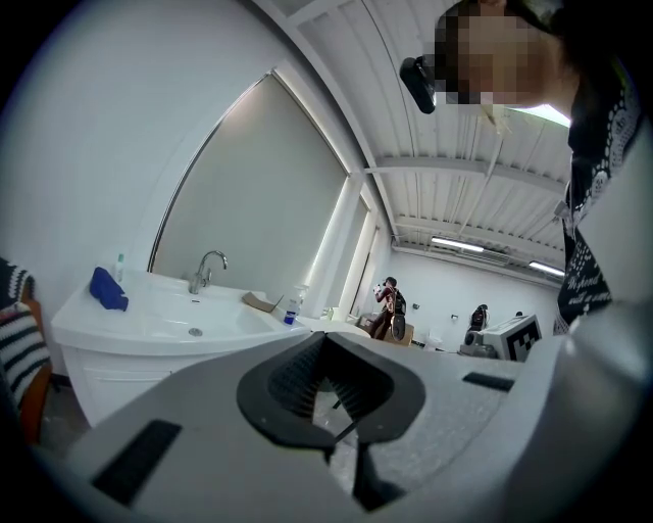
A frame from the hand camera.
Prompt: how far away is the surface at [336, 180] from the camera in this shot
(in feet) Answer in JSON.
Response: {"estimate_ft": 6.3}

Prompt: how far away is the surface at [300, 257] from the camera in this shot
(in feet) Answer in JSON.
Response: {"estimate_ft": 5.6}

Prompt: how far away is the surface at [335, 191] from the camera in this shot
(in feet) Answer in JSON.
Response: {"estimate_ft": 6.5}

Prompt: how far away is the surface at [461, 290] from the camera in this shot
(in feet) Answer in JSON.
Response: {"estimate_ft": 11.2}

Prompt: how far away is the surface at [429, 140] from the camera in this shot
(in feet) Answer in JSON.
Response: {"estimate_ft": 4.6}

